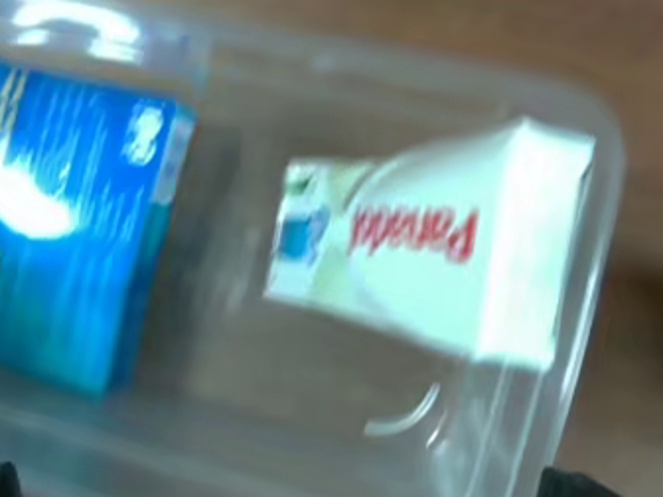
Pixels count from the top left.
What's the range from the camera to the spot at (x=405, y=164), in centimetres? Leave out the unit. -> 16.1
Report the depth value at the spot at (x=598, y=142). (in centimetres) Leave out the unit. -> 24.4
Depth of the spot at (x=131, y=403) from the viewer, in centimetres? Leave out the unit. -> 26.3
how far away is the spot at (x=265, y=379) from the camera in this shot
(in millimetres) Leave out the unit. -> 257
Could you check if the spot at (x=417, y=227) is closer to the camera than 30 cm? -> Yes.
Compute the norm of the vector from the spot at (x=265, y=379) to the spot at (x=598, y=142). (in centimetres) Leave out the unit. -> 15.7
